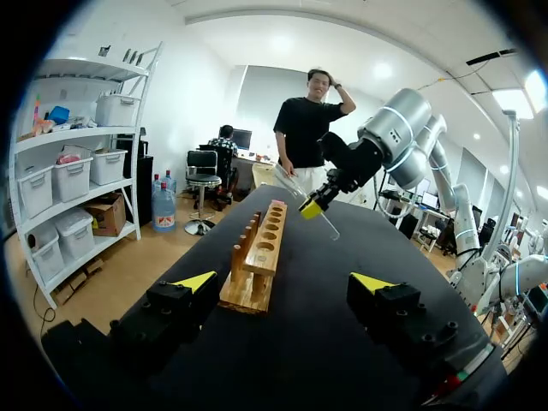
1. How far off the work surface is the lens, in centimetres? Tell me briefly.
The camera is at 20.1 centimeters.
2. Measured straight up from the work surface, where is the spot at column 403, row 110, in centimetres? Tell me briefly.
It's 35.2 centimeters up.
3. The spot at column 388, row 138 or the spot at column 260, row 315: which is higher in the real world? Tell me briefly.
The spot at column 388, row 138 is higher.
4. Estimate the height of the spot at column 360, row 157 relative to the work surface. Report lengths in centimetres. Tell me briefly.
It's 22.7 centimeters up.
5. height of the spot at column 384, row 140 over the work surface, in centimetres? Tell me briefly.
It's 27.2 centimeters up.
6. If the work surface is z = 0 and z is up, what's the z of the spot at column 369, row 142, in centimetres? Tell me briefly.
It's 26.0 centimeters up.
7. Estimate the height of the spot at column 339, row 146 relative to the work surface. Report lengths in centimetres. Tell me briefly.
Its height is 23.3 centimeters.
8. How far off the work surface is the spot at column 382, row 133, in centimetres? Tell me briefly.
Its height is 28.2 centimeters.
